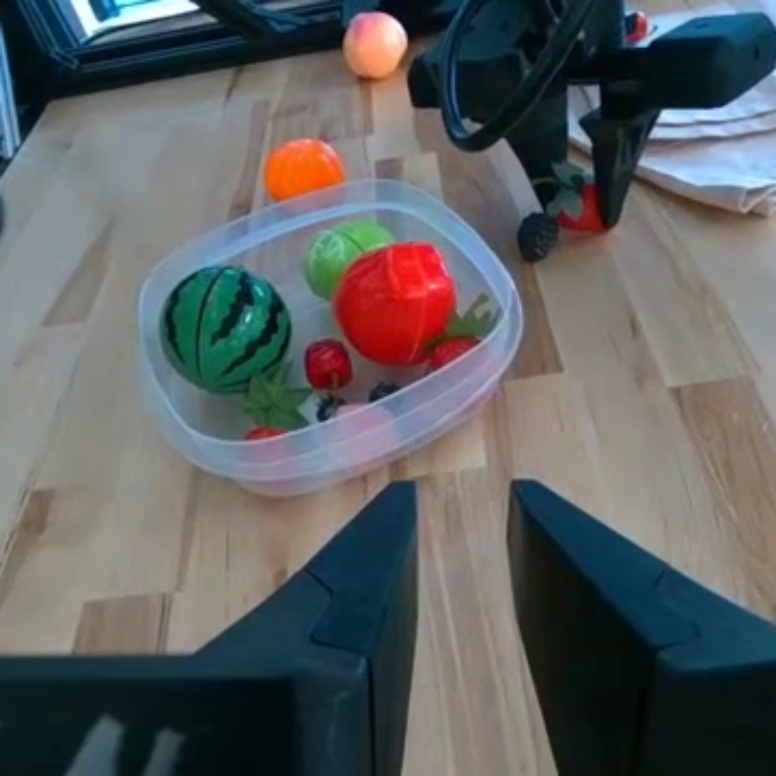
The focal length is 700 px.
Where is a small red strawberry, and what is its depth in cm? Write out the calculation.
Location: (470, 322)
Opposite edges: (430, 356), (490, 311)
Size in pixels = sqrt((490 - 430)^2 + (356 - 311)^2) = 75 px
Real size: about 3.4 cm
Distance = focal length * real size / size in pixels = 700 * 3.4 / 75 = 31.7 cm
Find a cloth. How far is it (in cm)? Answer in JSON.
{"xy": [740, 158], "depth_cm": 42.2}
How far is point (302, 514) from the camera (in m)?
0.298
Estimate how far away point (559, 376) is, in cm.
33.1
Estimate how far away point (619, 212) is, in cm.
39.0
